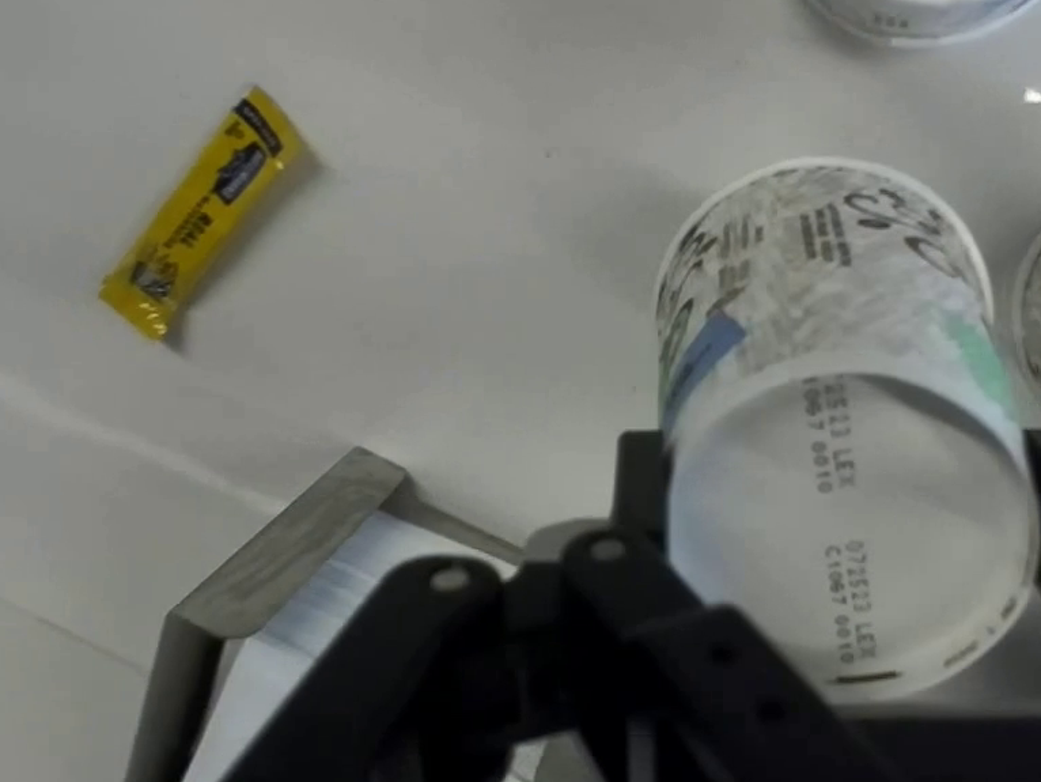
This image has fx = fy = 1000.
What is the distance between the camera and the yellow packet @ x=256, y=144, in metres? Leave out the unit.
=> 0.338
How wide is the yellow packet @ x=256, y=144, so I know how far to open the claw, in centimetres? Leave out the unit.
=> 2.5
